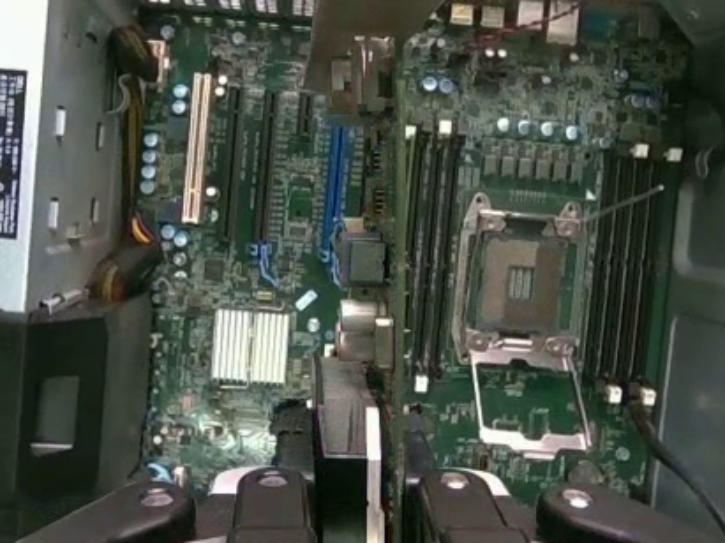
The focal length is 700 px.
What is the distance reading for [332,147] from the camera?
400 millimetres

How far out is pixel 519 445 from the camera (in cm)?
38.1

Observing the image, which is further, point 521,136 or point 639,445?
point 639,445

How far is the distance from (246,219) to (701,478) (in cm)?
28.9

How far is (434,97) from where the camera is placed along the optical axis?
409 millimetres

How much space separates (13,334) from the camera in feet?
0.844

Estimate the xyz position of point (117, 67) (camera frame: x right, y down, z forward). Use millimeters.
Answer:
(-130, -108, 352)

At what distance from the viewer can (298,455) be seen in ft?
0.409

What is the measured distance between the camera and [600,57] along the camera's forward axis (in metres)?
0.418

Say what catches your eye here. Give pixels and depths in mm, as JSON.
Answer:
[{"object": "card", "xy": [350, 438], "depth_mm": 128}, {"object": "CPU socket", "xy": [523, 279], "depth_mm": 424}]

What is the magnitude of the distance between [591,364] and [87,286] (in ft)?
0.960

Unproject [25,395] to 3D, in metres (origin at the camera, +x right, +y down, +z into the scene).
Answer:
(-0.130, 0.048, 0.261)

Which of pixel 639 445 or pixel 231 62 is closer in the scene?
pixel 231 62

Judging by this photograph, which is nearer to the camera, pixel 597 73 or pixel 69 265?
pixel 69 265

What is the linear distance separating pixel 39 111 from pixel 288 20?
187 mm

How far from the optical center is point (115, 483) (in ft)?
1.106

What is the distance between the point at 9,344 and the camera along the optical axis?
25.7 cm

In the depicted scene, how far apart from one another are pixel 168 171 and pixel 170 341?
0.100 m
